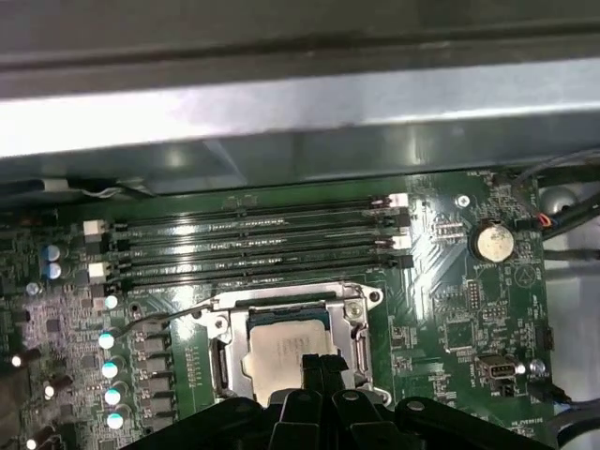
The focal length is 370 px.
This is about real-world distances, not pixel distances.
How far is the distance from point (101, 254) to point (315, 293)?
107 mm

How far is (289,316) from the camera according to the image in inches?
7.56

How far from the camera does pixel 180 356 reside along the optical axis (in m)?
0.195

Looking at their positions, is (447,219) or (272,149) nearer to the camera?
(272,149)

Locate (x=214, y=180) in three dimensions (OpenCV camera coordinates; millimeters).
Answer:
(-38, -22, 168)

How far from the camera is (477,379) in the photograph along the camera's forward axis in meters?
0.202

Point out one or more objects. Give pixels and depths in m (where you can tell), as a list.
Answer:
- thin wire lever (170, 314)
- socket (217, 323): 0.191 m
- chip (282, 350): 0.189 m
- cover (356, 328): 0.194 m

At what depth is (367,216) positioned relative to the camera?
0.194m

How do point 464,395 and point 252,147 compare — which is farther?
point 464,395

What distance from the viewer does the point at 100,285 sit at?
174 mm

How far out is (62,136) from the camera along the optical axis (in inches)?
1.80

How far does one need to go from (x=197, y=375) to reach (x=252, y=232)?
81mm

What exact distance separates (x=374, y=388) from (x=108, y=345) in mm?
140

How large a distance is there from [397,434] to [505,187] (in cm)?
15.9

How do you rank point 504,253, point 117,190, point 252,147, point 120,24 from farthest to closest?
point 504,253, point 117,190, point 252,147, point 120,24

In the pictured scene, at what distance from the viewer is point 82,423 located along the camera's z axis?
0.635 ft

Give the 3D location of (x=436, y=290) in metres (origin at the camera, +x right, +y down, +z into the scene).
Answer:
(0.075, 0.033, 0.200)

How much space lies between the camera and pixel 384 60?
0.155 feet
